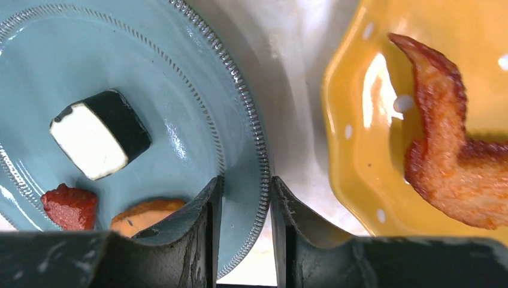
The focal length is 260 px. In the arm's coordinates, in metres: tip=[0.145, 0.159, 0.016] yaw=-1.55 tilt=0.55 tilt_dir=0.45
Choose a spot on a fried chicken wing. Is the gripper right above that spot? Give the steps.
Fried chicken wing: at (443, 155)
Going straight down, the gripper lands at: (247, 181)
Gap right in the image: about 0.087 m
Gap up in the image: about 0.032 m
Image right, in the arm's axes = (cos(yaw), sin(yaw)) = (cos(-1.55), sin(-1.55)) = (0.021, -1.000)
Image up, in the arm's axes = (-sin(yaw), cos(yaw)) = (1.000, 0.021)
Move = gap right * image right + gap up * image up = 0.087 * (0.021, -1.000) + 0.032 * (1.000, 0.021) = (0.034, -0.086) m
New position = tip + move = (0.145, 0.159) + (0.034, -0.086) = (0.179, 0.073) m
Length of the move = sqrt(0.034^2 + (-0.086)^2) = 0.092 m
Lined up (within 0.02 m)? 0.092 >= 0.02, so no
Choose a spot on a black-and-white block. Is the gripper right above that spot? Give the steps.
Black-and-white block: at (99, 139)
Going straight down, the gripper lands at: (247, 181)
Gap right in the image: about -0.071 m
Gap up in the image: about 0.027 m
Image right, in the arm's axes = (cos(yaw), sin(yaw)) = (cos(-1.55), sin(-1.55)) = (0.021, -1.000)
Image up, in the arm's axes = (-sin(yaw), cos(yaw)) = (1.000, 0.021)
Move = gap right * image right + gap up * image up = -0.071 * (0.021, -1.000) + 0.027 * (1.000, 0.021) = (0.026, 0.072) m
New position = tip + move = (0.145, 0.159) + (0.026, 0.072) = (0.171, 0.231) m
Length of the move = sqrt(0.026^2 + 0.072^2) = 0.077 m
Lined up (within 0.02 m)? 0.077 >= 0.02, so no
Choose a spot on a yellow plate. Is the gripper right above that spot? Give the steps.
Yellow plate: at (359, 120)
Going straight down, the gripper lands at: (247, 181)
Gap right in the image: about 0.055 m
Gap up in the image: about 0.041 m
Image right, in the arm's axes = (cos(yaw), sin(yaw)) = (cos(-1.55), sin(-1.55)) = (0.021, -1.000)
Image up, in the arm's axes = (-sin(yaw), cos(yaw)) = (1.000, 0.021)
Move = gap right * image right + gap up * image up = 0.055 * (0.021, -1.000) + 0.041 * (1.000, 0.021) = (0.042, -0.054) m
New position = tip + move = (0.145, 0.159) + (0.042, -0.054) = (0.187, 0.105) m
Length of the move = sqrt(0.042^2 + (-0.054)^2) = 0.068 m
Lined up (within 0.02 m)? 0.068 >= 0.02, so no
